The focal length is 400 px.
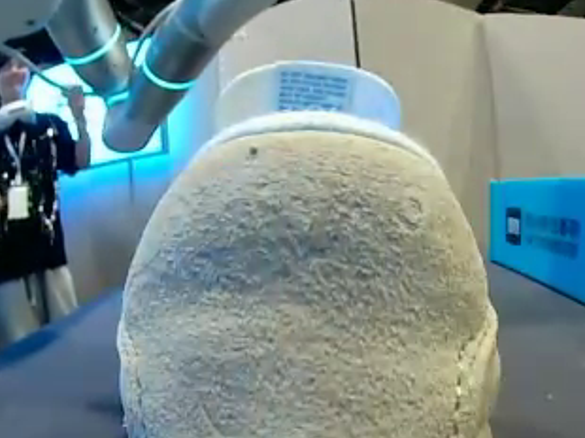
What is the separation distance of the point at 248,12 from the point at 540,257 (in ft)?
1.58

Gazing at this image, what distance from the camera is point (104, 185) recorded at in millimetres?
2054

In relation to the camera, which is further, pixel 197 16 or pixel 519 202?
pixel 519 202

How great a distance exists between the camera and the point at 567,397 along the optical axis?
173 millimetres

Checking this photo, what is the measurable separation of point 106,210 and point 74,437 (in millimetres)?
2111

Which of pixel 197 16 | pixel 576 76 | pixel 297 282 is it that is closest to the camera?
pixel 297 282

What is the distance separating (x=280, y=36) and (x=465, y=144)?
100.4 cm

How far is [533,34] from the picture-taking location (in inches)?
64.07

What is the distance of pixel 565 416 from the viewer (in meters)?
0.15

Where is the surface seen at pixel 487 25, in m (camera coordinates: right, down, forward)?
(0.970, -1.089, 1.748)

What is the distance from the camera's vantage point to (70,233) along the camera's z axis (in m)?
2.12

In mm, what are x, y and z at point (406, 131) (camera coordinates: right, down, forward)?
(476, -394, 1639)

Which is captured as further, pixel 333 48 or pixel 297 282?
pixel 333 48

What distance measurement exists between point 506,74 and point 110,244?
2.28m

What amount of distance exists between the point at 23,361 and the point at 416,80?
1.74m

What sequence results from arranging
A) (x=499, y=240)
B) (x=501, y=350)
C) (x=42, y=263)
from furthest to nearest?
(x=42, y=263) → (x=499, y=240) → (x=501, y=350)

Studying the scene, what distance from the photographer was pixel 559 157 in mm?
1611

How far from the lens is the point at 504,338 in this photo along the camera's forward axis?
0.909 feet

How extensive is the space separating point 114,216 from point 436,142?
5.548ft

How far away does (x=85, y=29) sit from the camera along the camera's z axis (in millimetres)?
452

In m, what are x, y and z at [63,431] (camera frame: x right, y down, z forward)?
(-0.140, 0.114, 0.181)

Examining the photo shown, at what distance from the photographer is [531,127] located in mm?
1674
